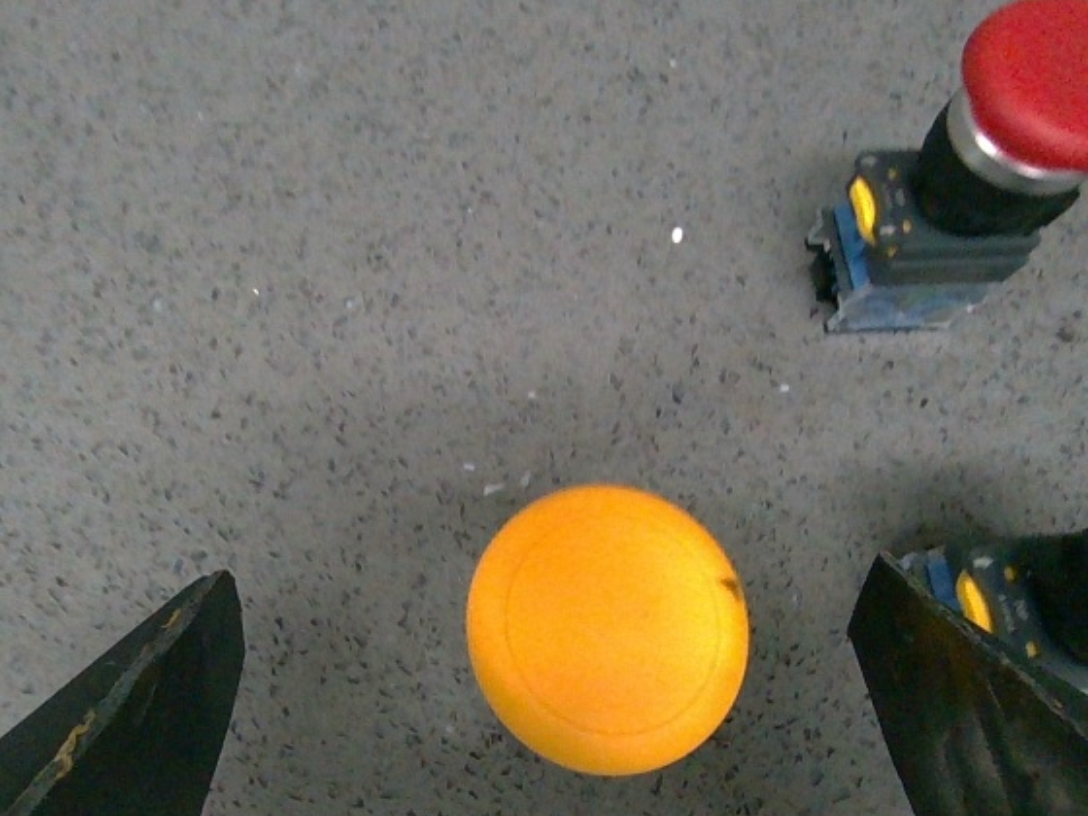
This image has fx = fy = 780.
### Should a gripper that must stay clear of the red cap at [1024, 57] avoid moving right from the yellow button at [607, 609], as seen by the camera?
Yes

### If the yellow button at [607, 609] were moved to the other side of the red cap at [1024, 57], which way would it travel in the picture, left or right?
Right

